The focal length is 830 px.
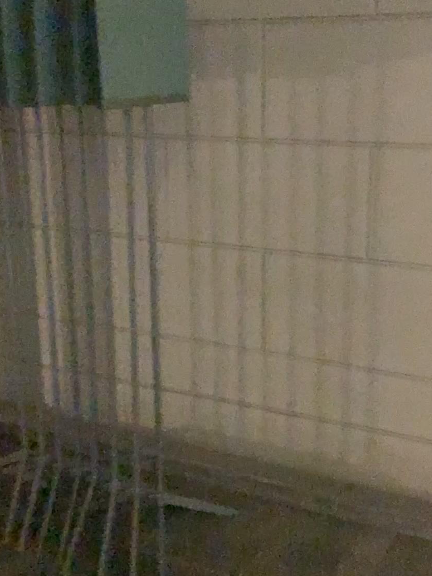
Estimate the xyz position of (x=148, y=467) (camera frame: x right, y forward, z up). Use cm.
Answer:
(-26, 320, -69)

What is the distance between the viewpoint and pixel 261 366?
10.3ft

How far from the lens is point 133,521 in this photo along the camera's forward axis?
280 centimetres

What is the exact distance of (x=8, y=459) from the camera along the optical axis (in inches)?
124

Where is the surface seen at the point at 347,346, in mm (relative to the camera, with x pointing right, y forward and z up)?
(469, 2954, -210)

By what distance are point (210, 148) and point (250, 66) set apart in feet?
1.09

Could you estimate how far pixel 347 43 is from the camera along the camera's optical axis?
8.81 ft

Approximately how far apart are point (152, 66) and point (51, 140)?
1020mm

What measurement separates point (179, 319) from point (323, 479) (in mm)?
816

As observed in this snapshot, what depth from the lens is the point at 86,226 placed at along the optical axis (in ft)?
10.9

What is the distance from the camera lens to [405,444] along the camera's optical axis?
2.93 metres

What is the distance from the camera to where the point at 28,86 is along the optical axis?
91.5 inches

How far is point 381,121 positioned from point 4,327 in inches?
75.5

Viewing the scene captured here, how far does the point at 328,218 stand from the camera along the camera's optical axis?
2.87m

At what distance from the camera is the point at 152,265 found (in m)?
3.22

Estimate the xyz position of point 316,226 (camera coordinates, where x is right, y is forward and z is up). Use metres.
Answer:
(0.35, 2.90, 0.22)
